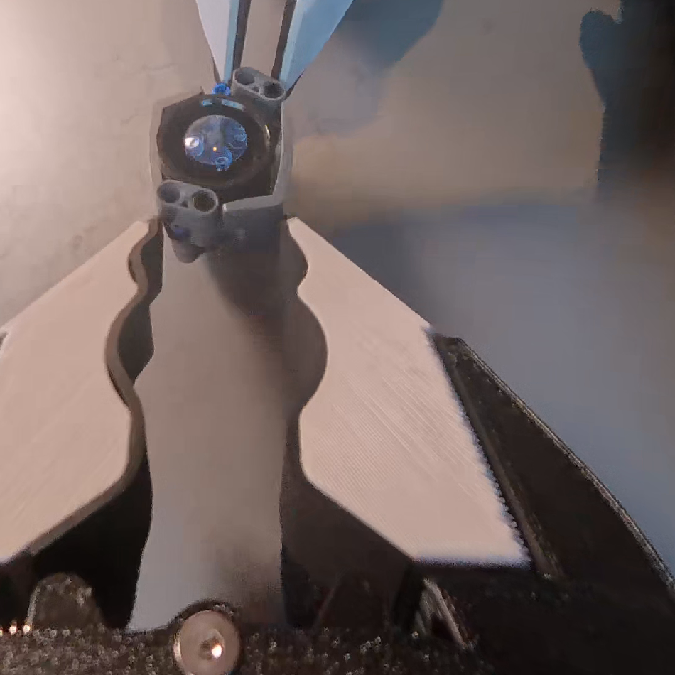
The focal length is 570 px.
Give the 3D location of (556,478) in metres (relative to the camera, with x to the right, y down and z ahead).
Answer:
(0.026, 0.017, 0.082)

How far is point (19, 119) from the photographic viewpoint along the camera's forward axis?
0.176 meters

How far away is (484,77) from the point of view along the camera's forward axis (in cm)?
18.5

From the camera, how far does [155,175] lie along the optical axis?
13.6cm

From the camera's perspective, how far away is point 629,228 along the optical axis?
0.576ft

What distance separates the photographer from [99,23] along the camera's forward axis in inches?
7.29

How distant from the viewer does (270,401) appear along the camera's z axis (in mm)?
161

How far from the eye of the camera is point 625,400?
0.544 feet

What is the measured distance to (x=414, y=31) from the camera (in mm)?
187

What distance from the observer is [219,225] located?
0.135 meters
